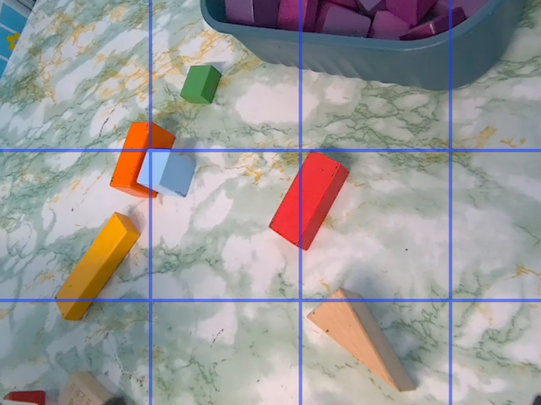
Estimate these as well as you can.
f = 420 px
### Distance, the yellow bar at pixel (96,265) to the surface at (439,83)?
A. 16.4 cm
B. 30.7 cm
B.

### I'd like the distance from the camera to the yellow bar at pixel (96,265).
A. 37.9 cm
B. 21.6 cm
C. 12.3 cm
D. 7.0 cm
A.

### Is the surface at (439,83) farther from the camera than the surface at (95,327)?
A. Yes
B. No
B.

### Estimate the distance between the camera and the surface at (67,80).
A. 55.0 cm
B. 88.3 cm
A.

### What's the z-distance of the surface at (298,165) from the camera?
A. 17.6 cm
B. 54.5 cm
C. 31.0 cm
C.

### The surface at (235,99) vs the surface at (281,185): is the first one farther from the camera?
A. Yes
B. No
A.

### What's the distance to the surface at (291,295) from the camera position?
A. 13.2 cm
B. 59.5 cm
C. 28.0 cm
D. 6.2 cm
C.

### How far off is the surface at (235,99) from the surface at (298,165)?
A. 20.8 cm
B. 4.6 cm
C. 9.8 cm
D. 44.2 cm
C.

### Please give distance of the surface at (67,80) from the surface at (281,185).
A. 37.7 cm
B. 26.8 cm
A.

